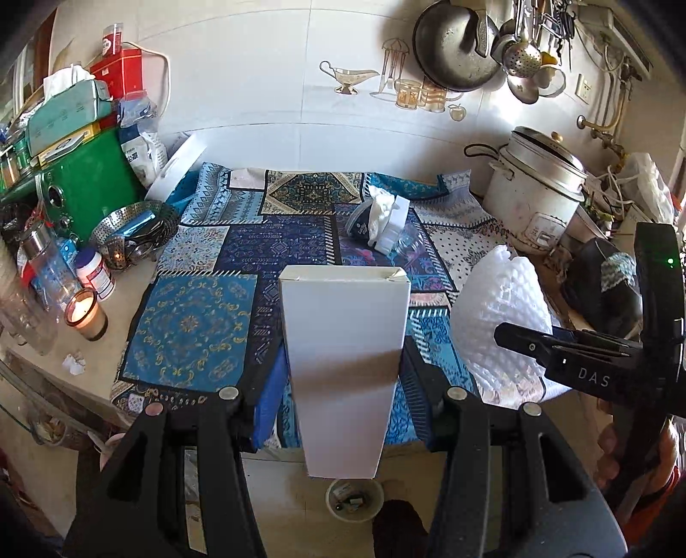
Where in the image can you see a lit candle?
(86, 313)

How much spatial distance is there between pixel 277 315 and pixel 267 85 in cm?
48.8

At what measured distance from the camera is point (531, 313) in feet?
0.54

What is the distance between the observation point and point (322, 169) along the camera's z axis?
0.61m

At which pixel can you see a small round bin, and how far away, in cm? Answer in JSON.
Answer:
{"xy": [353, 500], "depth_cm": 65.6}

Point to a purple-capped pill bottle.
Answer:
[95,273]

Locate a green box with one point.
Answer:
(86, 184)

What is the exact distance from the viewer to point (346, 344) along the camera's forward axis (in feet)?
0.36

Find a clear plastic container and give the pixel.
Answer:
(398, 233)

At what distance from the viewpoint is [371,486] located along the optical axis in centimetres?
64.2

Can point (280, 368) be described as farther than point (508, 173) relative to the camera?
No

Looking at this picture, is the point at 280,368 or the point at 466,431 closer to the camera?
the point at 466,431

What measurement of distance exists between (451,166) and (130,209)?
777 millimetres

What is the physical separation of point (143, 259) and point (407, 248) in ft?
1.70

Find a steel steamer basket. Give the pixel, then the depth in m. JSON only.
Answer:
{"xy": [135, 233], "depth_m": 0.360}

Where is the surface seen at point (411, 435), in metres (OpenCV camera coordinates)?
(0.080, 0.188, 0.267)

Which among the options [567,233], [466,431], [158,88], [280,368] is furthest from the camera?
[567,233]

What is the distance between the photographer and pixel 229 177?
559 mm

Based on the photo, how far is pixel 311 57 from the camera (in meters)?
0.41

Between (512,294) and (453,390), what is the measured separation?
4.98 inches

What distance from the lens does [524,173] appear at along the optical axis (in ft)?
1.45

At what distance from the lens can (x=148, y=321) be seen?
1.027 ft

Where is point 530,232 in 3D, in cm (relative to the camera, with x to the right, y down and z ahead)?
(42.4, -10.2, 48.6)
